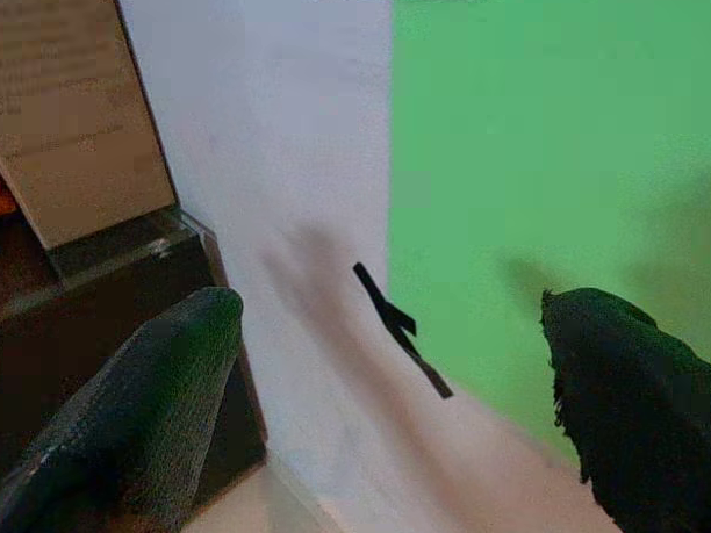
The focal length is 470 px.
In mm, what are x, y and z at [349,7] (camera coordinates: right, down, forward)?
(-4, -147, 263)

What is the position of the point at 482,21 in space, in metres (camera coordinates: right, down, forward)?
(0.056, -0.108, 0.204)

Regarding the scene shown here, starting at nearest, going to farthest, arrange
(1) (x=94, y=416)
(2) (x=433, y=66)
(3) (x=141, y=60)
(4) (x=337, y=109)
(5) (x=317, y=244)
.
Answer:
(1) (x=94, y=416), (2) (x=433, y=66), (4) (x=337, y=109), (5) (x=317, y=244), (3) (x=141, y=60)

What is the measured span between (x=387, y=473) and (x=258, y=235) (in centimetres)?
29.7

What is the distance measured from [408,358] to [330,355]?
0.462 ft

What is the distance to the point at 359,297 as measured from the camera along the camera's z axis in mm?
393

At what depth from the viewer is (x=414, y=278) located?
32.5cm

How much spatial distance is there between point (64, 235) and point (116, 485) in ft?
1.993

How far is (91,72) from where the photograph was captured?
0.503m

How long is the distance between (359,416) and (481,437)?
194 mm

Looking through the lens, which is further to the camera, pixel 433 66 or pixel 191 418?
pixel 433 66

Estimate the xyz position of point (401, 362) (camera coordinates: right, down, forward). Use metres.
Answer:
(0.037, 0.079, 0.386)

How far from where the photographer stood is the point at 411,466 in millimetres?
466

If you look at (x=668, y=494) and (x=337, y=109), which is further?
(x=337, y=109)

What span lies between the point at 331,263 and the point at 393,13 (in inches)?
8.27

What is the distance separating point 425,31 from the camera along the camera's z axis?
0.759ft

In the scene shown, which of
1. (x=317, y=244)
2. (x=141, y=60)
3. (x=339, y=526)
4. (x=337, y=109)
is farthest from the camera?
(x=339, y=526)

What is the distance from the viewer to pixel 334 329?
461 millimetres

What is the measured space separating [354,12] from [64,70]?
38.4cm

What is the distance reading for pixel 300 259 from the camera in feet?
1.467

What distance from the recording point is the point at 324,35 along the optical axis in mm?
288

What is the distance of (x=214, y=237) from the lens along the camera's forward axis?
0.588 metres

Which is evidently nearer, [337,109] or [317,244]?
[337,109]
